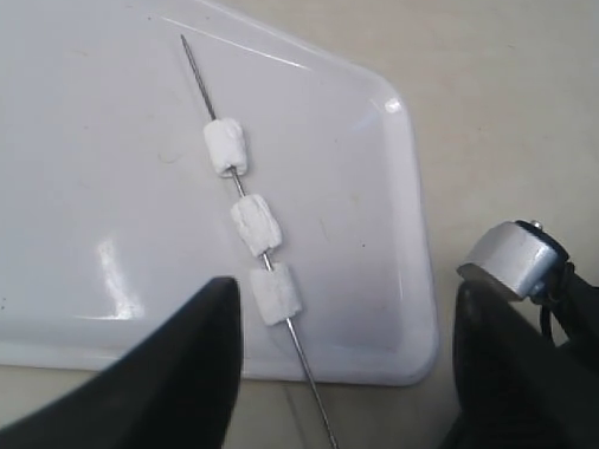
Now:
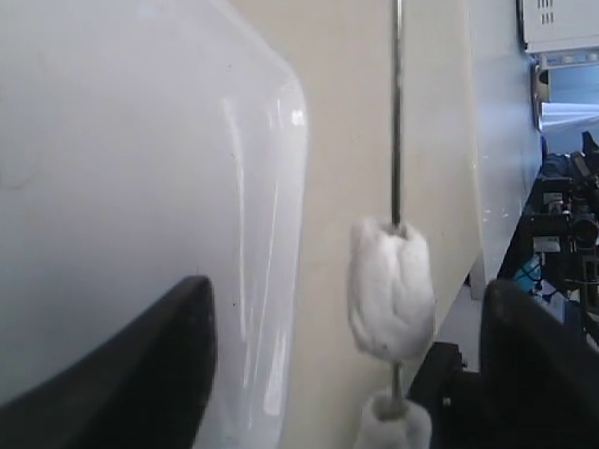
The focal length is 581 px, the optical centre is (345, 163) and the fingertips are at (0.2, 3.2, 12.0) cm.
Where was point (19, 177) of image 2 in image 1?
[172, 155]
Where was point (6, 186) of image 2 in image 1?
[164, 161]
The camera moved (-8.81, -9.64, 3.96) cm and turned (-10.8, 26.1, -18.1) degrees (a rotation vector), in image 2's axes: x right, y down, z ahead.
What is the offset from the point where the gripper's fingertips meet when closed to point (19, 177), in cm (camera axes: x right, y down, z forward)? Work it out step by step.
Match in image 1: (172, 155)
Lens distortion: small
Corrected for the turn = (172, 155) rotated by (10.8, -26.1, 18.1) degrees = (-162, -100)
Disparity in y = -100 − 177 = -277 px
Pixels from centre = -100 − 163 = -263 px
Depth = (focal length × move down − pixels from centre × move ahead) / disparity = (581 × (-9.64) − (-263) × 3.96) / (-277) = (-5600.84 − (-1041.48)) / (-277) = -4559.36 / (-277) = 16.5 cm
Right of the camera ≈ -9.1 cm
Down from the camera ≈ 0.4 cm
Offset = (right, down, depth) − fingertips = (-9.1, 0.4, 16.5) − (0.2, 3.2, 12.0) = (-9.3, -2.8, 4.5) cm
Between the fingers? no
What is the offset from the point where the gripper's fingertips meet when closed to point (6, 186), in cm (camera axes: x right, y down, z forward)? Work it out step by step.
Match in image 1: (164, 161)
Lens distortion: small
Corrected for the turn = (164, 161) rotated by (10.8, -26.1, 18.1) degrees = (-178, -97)
Disparity in y = -97 − 186 = -283 px
Pixels from centre = -97 − 163 = -260 px
Depth = (focal length × move down − pixels from centre × move ahead) / disparity = (581 × (-9.64) − (-260) × 3.96) / (-283) = (-5600.84 − (-1029.6)) / (-283) = -4571.24 / (-283) = 16.2 cm
Right of the camera = (x − centre x) × depth / focal length = (6 − 345) × 16.2 / 581 = -9.5 cm
Down from the camera = (y − centre y) × depth / focal length = (186 − 163) × 16.2 / 581 = 0.6 cm
Offset = (right, down, depth) − fingertips = (-9.5, 0.6, 16.2) − (0.2, 3.2, 12.0) = (-9.7, -2.6, 4.2) cm
Between the fingers? no
